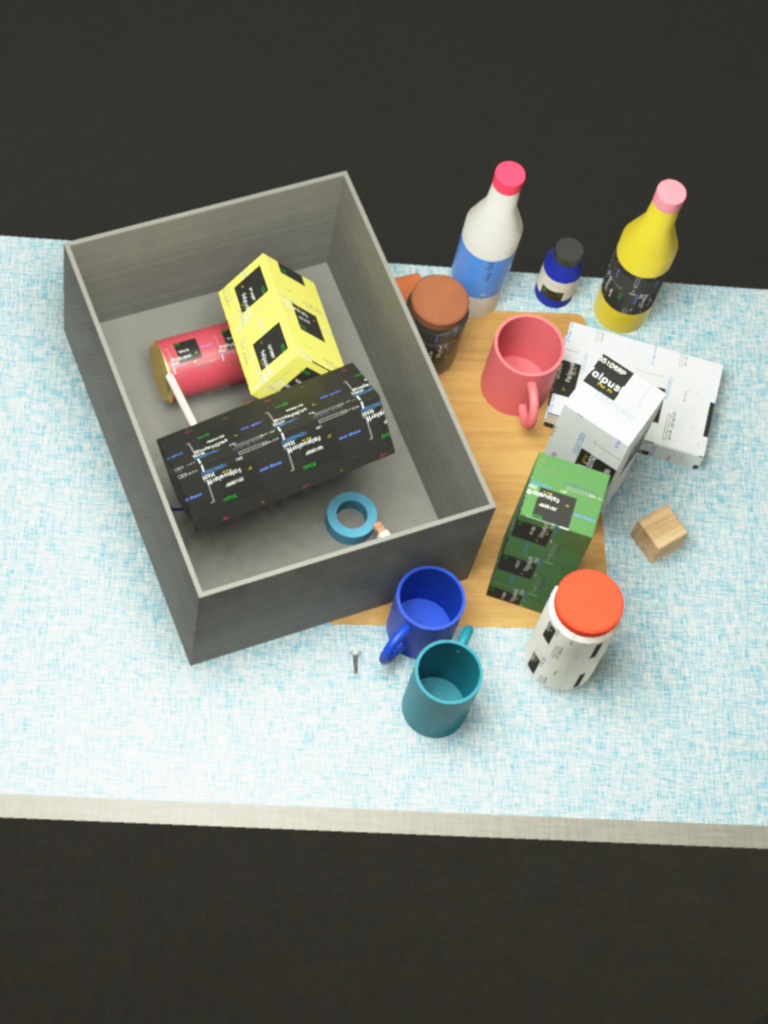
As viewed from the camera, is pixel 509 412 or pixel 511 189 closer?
pixel 511 189

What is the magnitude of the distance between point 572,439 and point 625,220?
114.2cm

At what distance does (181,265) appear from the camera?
7.515 ft

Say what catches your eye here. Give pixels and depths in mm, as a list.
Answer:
- mug [522,366]: 2376 mm
- cube [658,533]: 2271 mm

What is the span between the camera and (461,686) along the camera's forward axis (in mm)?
2192

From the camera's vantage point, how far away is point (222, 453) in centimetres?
207.5

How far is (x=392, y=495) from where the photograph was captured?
2.290 metres

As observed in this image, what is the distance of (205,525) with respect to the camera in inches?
82.57

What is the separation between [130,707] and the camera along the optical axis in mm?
2157

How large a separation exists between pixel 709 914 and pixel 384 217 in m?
1.431

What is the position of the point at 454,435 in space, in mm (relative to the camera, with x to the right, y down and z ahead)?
(69, -75, 2154)

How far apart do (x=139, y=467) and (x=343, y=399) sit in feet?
0.686

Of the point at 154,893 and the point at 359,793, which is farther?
the point at 359,793

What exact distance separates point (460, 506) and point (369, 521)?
0.106 meters

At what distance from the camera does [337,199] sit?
90.19 inches

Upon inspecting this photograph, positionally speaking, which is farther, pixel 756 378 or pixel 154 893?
pixel 756 378

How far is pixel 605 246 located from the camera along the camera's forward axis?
3226 mm

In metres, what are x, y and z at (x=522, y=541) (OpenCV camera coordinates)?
(0.133, 0.028, 2.131)
